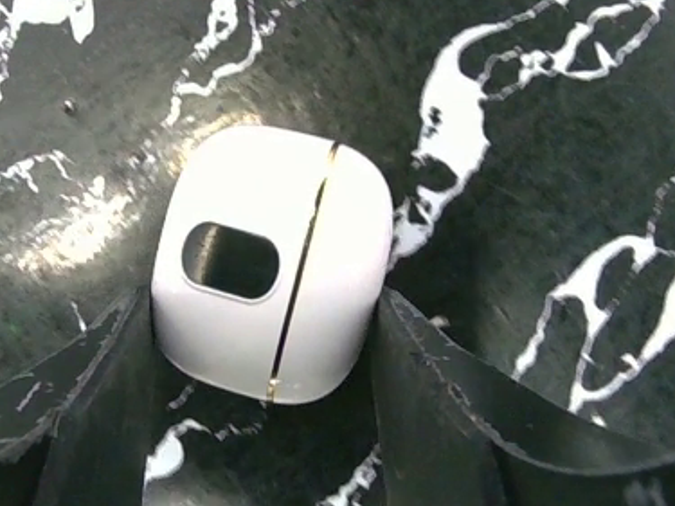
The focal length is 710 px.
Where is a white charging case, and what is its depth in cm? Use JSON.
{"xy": [272, 256], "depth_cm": 13.1}
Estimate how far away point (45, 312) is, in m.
0.162
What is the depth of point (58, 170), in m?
0.162
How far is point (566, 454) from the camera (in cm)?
6.6
